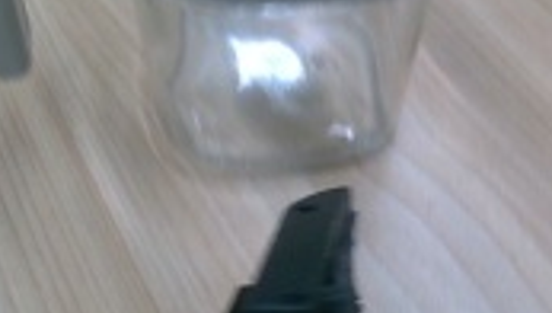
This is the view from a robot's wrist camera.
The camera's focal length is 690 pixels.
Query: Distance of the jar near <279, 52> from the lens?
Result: 23.2 centimetres
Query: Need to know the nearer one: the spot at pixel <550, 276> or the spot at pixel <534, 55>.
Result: the spot at pixel <550, 276>
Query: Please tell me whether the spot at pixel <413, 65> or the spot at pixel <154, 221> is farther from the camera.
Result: the spot at pixel <413, 65>
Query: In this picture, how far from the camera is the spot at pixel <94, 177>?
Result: 20.7 centimetres
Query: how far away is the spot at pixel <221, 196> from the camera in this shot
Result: 20.5 centimetres
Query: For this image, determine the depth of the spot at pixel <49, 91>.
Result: 22.4 centimetres
